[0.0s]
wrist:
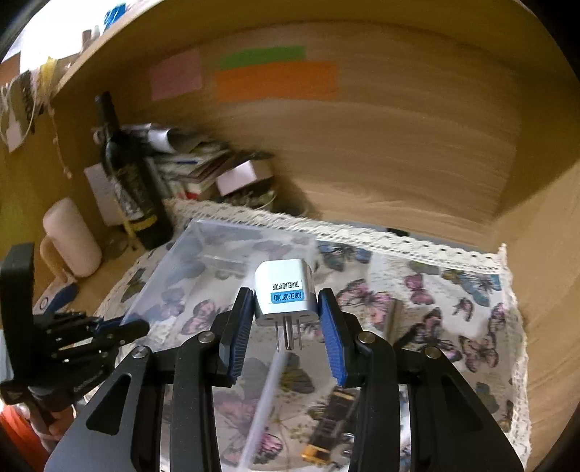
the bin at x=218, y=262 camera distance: 32.1cm
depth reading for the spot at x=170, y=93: 34.1cm
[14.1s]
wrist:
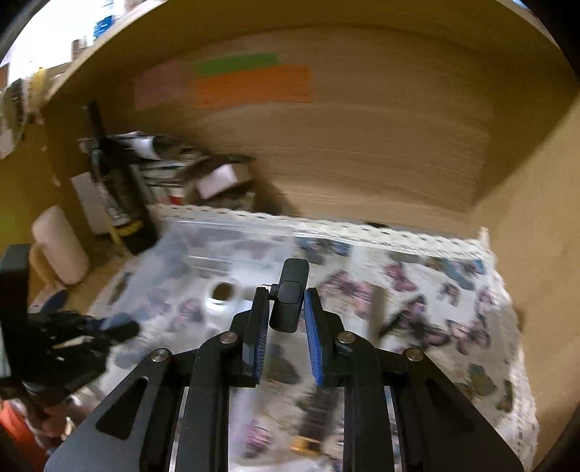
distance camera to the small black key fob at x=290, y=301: 11.8cm
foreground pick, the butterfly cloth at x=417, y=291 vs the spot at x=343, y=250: The butterfly cloth at x=417, y=291
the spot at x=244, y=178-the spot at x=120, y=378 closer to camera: The spot at x=120, y=378
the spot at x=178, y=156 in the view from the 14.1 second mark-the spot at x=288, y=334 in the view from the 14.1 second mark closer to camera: The spot at x=288, y=334 in the view from the 14.1 second mark
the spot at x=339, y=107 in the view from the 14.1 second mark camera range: 29.4cm
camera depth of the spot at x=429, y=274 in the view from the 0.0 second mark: 27.5cm
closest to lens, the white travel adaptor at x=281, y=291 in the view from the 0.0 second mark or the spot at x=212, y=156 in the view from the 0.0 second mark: The white travel adaptor at x=281, y=291 in the view from the 0.0 second mark
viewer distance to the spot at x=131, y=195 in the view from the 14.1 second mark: 30.7cm
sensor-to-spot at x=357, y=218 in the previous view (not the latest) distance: 39.8cm
